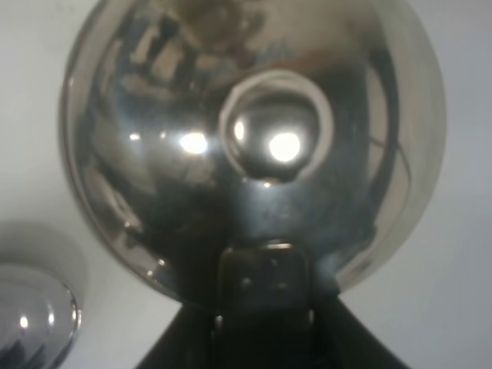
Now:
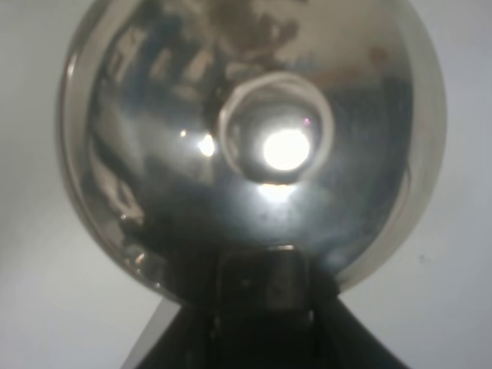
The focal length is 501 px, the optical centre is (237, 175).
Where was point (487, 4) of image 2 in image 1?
out of view
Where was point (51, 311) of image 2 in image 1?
[144, 323]
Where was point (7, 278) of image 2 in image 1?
[99, 289]
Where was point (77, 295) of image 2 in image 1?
[166, 305]
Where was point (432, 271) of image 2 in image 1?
out of view
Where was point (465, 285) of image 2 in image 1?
out of view
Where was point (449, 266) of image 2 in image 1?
out of view
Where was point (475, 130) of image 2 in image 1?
out of view
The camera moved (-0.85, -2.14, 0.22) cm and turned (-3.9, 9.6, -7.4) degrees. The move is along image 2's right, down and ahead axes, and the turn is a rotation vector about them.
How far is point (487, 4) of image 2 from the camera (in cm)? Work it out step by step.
In image 1: out of view, so can't triangulate
Depth by eye ≈ 25.8 cm
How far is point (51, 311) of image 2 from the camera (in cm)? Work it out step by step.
In image 1: (144, 323)
Lens distortion: small
Without the rotation = (144, 323) rotated by (3.9, -9.6, 7.4) degrees = (39, 274)
Parallax in y = 274 − 311 = -37 px
Pixels from centre = 274 − 175 = 99 px
Depth = (focal length × move down − pixels from centre × move ahead) / parallax = (501 × (-2.14) − 99 × 0.22) / (-37) = (-1072.14 − 21.78) / (-37) = -1093.92 / (-37) = 29.6 cm
